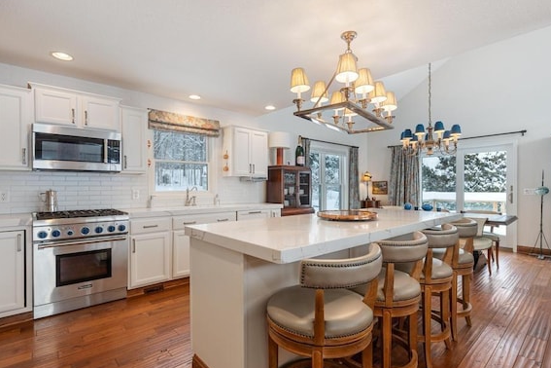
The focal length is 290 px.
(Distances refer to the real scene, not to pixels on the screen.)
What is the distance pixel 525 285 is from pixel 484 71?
4389 millimetres

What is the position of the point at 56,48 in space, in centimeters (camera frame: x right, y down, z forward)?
(-205, -127, 276)

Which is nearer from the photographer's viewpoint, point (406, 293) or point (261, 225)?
point (406, 293)

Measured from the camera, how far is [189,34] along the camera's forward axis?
253 centimetres

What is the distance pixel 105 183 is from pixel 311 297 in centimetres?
323

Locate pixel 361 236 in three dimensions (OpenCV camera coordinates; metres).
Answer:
(0.51, 0.31, 1.69)

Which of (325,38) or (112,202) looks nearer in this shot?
(325,38)

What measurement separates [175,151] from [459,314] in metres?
3.99

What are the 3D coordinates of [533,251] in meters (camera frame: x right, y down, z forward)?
(4.82, 1.26, 5.31)

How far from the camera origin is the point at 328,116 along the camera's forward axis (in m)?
6.61

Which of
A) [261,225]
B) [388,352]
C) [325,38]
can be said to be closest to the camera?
[388,352]

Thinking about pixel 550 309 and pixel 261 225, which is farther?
pixel 550 309

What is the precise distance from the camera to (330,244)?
150 centimetres

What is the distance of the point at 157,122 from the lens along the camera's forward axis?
13.2 feet

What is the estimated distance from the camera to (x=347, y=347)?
4.29ft

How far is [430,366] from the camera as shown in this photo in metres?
1.92

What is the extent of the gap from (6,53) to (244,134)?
112 inches

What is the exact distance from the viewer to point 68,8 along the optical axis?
2.16 metres

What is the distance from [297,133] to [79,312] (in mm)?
4733

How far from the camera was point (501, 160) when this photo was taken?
18.8 feet

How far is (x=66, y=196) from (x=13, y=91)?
1.17 metres

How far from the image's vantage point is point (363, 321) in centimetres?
135

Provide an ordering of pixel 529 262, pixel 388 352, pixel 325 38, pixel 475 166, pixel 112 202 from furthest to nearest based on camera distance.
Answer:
pixel 475 166 → pixel 529 262 → pixel 112 202 → pixel 325 38 → pixel 388 352
